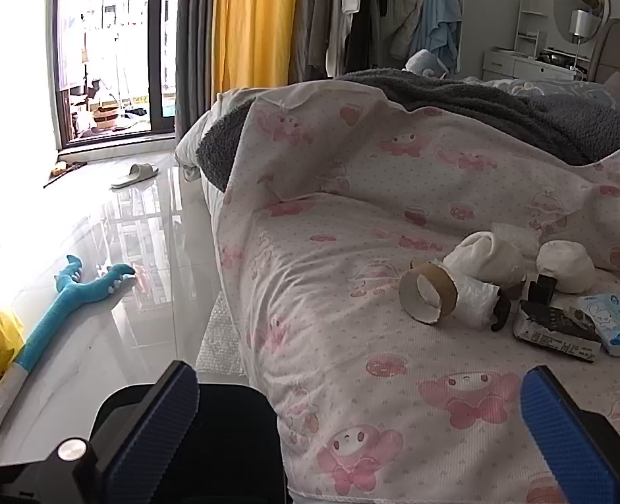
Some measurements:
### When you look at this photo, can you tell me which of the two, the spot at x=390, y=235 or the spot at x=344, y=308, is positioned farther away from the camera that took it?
It would be the spot at x=390, y=235.

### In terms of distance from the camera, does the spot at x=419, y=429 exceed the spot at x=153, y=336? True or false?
False.

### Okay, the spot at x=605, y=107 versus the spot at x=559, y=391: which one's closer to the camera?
The spot at x=559, y=391 sits closer.

